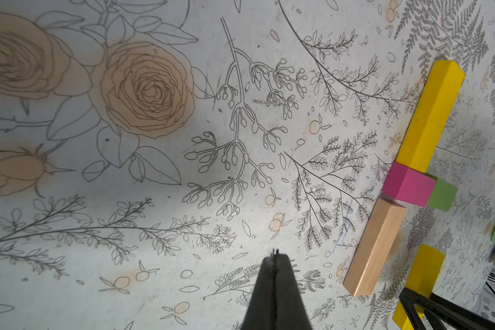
The depth of the wood block at [388, 213] is 19.5 centimeters.
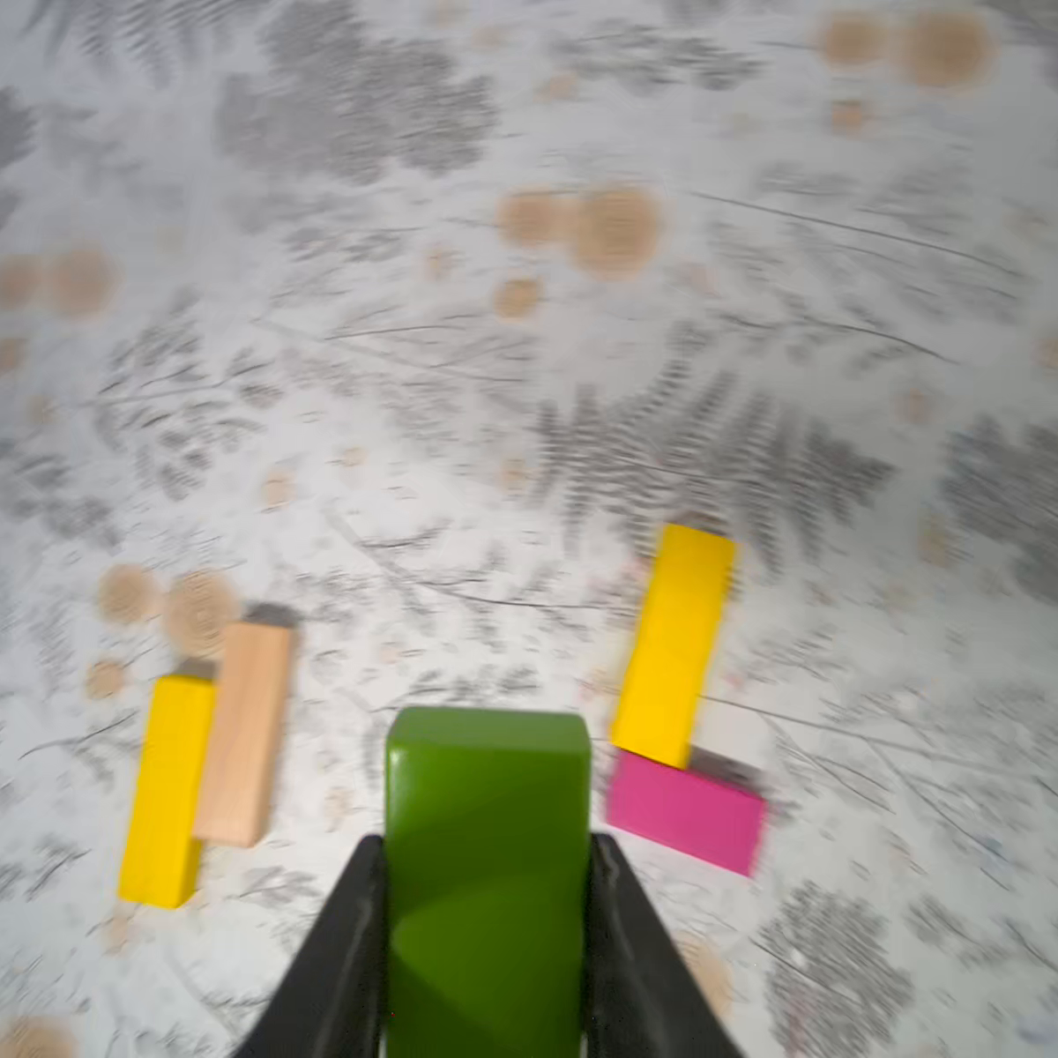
The depth of the long yellow block at [696, 556] is 25.1 centimeters.
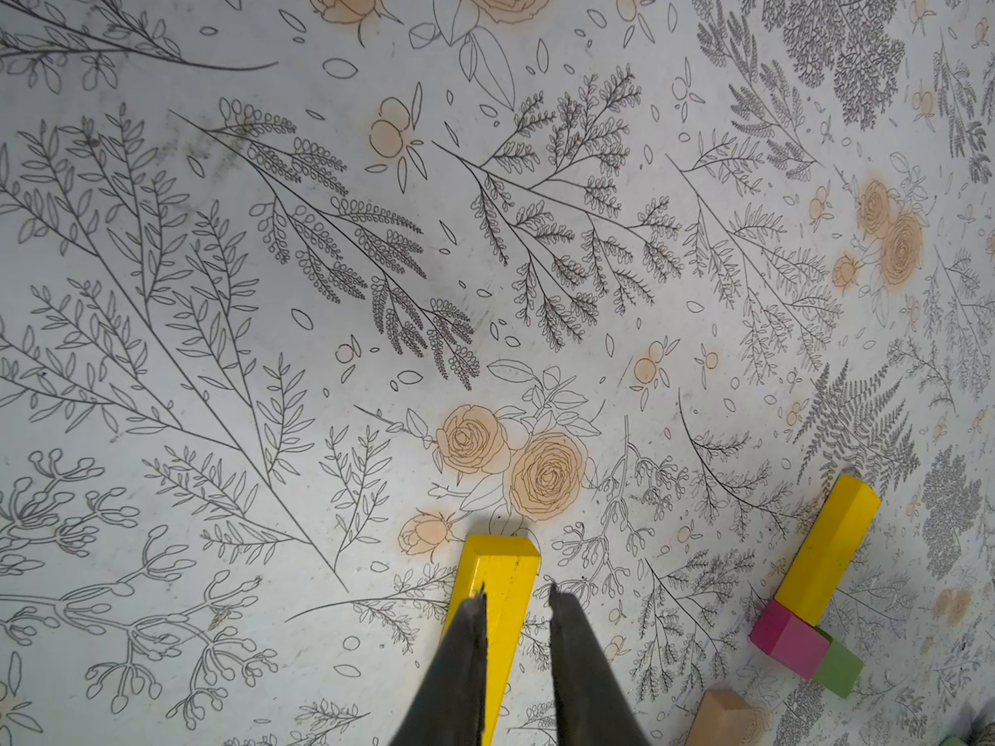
The depth of the yellow block at [850, 508] is 26.8 centimeters.
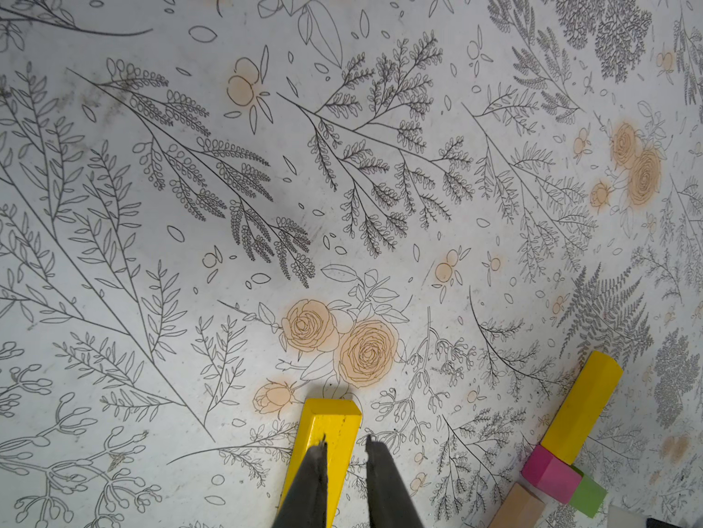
The depth of the yellow block at [584, 404] is 26.2 centimeters.
